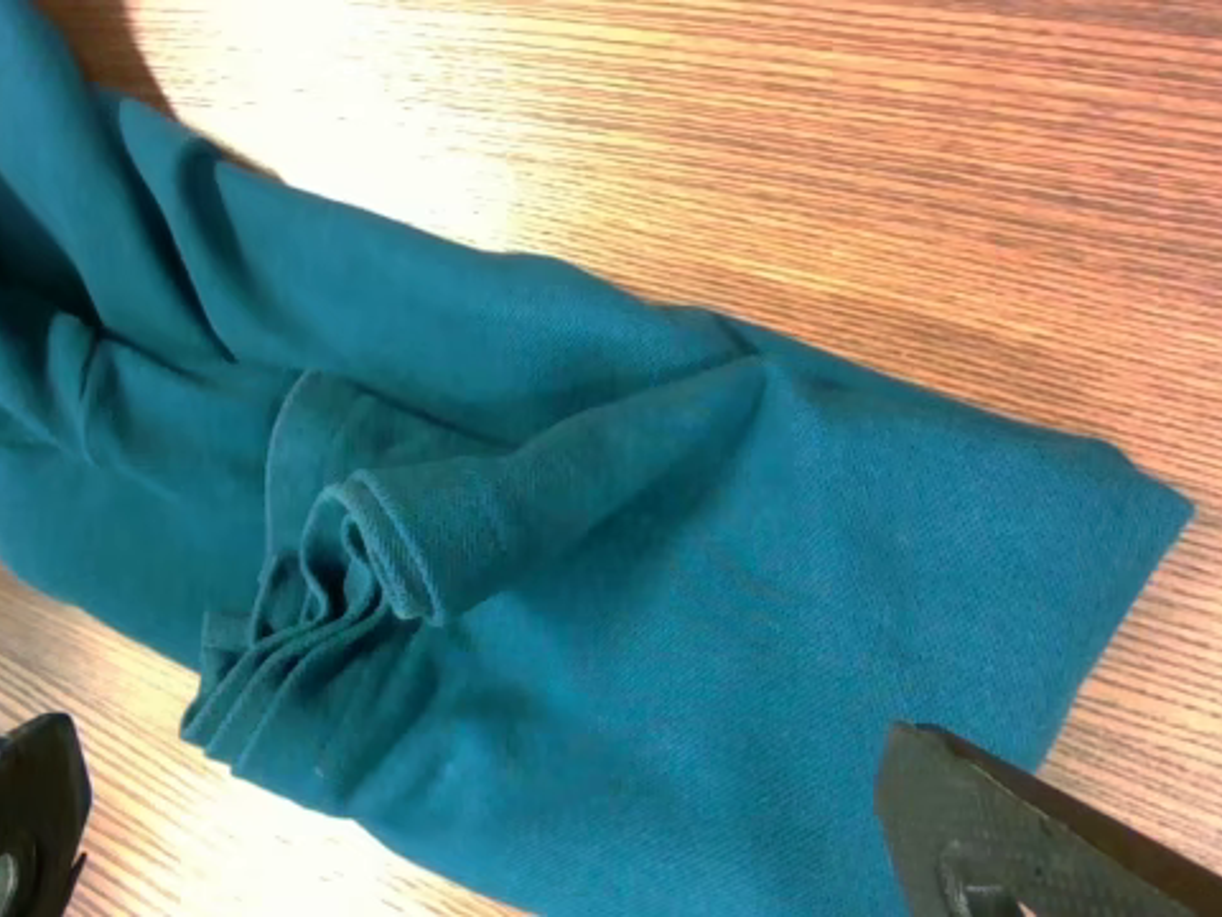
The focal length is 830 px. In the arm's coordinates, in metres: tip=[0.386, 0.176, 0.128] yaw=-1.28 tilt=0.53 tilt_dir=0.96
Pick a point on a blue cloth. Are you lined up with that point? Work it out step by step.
Blue cloth: at (866, 569)
Where the gripper would land: (673, 580)
Error right in the picture ≈ 0.048 m
Error up in the picture ≈ 0.006 m
Picture right, in the arm's axes = (cos(yaw), sin(yaw)) = (cos(-1.28), sin(-1.28)) = (0.287, -0.958)
Picture up, in the arm's axes = (-sin(yaw), cos(yaw)) = (0.958, 0.287)
Move = error right * picture right + error up * picture up = 0.048 * (0.287, -0.958) + 0.006 * (0.958, 0.287) = (0.020, -0.044) m
Goal = tip + move = (0.386, 0.176) + (0.020, -0.044) = (0.406, 0.132) m
Distance to move = sqrt(0.020^2 + (-0.044)^2) = 0.048 m
Lined up (within 0.02 m)? 0.048 >= 0.02, so no
